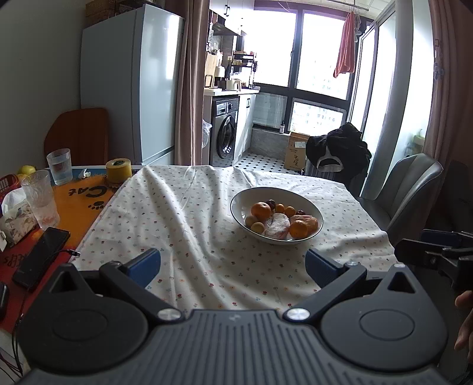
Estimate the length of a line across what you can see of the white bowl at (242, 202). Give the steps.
Physical size ≈ 20.7 cm
Edges: (230, 204), (321, 228)
Apparent size = √((321 − 230)² + (228 − 204)²) = 94 px
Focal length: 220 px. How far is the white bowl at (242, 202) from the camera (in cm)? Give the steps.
Distance from the camera = focal length × physical size ÷ apparent size = 220 × 20.7 ÷ 94 = 48.4 cm
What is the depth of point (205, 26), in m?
1.122
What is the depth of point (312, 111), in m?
2.757
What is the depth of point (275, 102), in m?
2.863
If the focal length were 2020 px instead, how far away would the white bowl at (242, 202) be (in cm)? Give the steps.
Distance from the camera = focal length × physical size ÷ apparent size = 2020 × 20.7 ÷ 94 = 444.8 cm
